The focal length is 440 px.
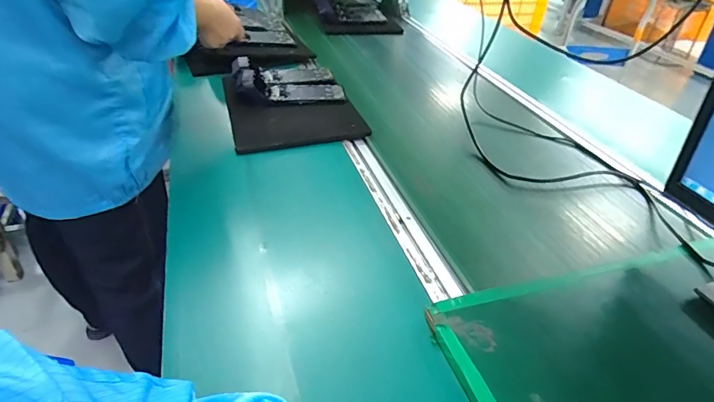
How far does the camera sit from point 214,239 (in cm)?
97.9

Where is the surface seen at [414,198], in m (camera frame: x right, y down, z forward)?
(0.104, -0.005, 0.801)

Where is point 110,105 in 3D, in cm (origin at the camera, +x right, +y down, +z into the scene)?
(-37.2, -14.4, 66.5)

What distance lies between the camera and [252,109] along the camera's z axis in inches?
33.02

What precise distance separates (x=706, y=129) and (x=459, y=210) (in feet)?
1.152

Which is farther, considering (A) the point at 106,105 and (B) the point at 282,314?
(B) the point at 282,314

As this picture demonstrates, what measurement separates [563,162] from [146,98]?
2.396 ft

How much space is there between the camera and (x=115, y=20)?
562 millimetres

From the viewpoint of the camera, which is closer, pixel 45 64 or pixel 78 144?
pixel 45 64

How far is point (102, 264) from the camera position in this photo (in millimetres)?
792

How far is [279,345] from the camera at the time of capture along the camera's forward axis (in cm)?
106.8

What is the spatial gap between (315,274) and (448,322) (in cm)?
56.0

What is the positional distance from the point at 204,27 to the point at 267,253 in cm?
47.4

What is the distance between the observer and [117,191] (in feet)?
2.362

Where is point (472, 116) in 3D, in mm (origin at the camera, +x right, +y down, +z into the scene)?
(240, -175, 915)

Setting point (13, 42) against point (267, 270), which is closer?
point (13, 42)

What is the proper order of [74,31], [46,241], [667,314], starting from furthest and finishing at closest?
1. [46,241]
2. [74,31]
3. [667,314]

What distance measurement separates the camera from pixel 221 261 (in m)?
1.011

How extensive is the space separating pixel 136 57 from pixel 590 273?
681 mm

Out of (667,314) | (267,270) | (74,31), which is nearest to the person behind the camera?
(667,314)

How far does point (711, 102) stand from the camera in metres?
0.500

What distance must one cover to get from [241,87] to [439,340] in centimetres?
62.2

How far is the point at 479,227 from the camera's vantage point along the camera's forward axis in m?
0.736
